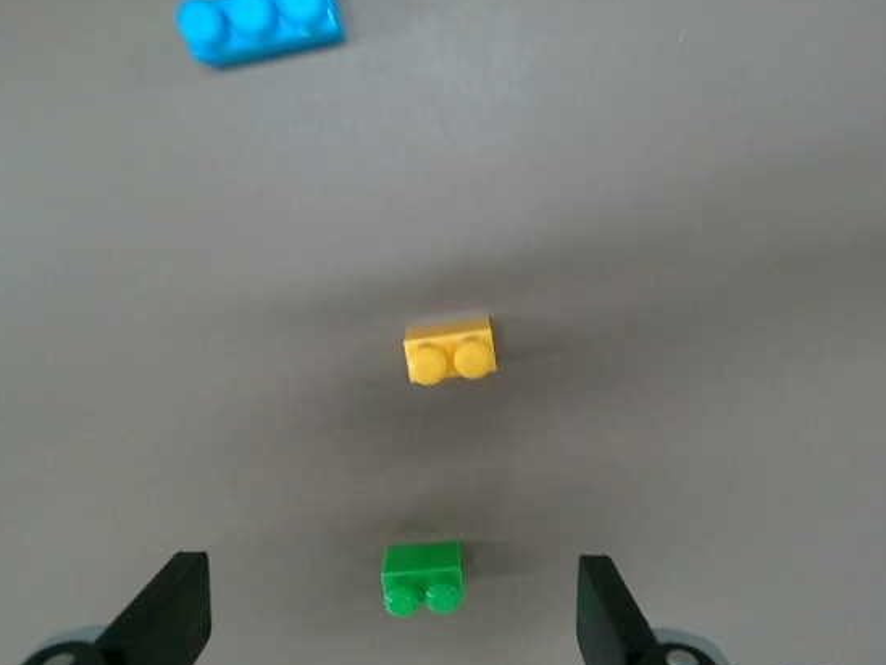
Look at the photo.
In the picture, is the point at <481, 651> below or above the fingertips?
below

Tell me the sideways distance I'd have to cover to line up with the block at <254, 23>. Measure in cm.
left 10.0

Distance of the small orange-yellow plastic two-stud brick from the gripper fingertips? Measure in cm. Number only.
27.2

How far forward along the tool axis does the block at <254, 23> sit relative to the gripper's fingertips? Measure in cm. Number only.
23.4

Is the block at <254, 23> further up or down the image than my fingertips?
up

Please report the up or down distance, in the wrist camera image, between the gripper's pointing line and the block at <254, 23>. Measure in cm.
up 23.1

